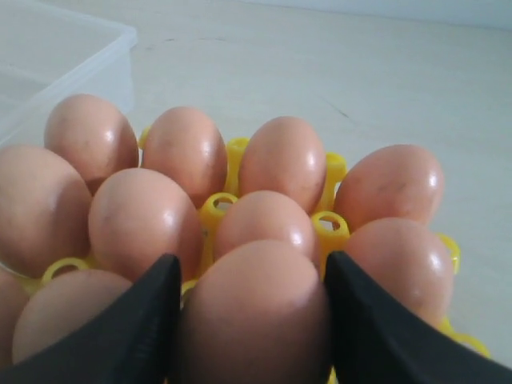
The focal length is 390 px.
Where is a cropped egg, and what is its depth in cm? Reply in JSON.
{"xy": [397, 182], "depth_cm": 17.5}
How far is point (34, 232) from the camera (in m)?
0.150
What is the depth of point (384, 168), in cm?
18.1
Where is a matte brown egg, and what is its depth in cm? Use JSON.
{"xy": [45, 196], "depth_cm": 15.2}
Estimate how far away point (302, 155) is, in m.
0.176
